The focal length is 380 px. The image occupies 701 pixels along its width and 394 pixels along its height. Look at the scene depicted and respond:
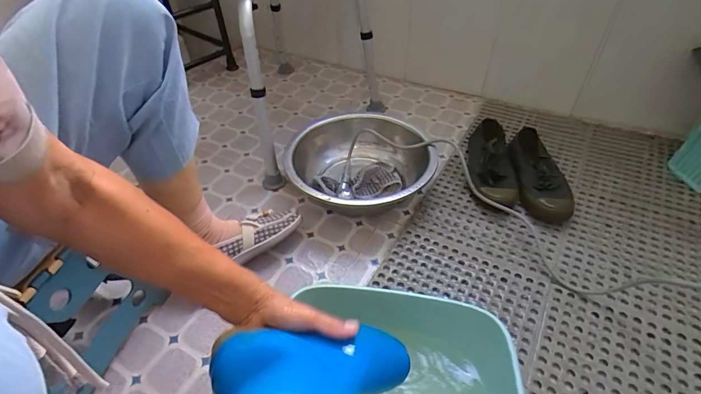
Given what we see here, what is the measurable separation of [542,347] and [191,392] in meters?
0.551

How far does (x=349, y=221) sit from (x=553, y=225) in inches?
16.39

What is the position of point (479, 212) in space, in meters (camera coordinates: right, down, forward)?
(0.276, 0.033, 0.820)

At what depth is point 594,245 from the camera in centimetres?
75.5

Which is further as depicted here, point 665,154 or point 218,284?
point 665,154

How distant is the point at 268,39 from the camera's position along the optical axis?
1387 millimetres

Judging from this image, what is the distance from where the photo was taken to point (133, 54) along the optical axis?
1.509 ft

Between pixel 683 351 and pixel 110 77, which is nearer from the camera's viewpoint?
pixel 110 77

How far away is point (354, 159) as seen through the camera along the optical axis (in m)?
0.990

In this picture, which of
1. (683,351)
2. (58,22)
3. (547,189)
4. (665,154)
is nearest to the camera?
(58,22)

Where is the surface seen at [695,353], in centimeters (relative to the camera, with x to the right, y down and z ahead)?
(52.7, 23.9, 58.8)

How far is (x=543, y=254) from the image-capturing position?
744 mm

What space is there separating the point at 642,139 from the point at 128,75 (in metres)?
1.168

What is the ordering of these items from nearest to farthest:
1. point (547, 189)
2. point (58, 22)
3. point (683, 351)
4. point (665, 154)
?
point (58, 22), point (683, 351), point (547, 189), point (665, 154)

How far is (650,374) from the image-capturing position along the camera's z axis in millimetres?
571

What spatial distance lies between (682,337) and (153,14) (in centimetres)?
89.1

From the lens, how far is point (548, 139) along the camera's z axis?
999 millimetres

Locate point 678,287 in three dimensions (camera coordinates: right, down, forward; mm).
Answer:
(573, 158, 673)

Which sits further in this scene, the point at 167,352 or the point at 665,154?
the point at 665,154

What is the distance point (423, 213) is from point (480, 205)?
125 millimetres

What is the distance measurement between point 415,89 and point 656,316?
0.897m

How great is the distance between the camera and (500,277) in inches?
27.67

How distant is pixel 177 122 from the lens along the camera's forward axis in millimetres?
544
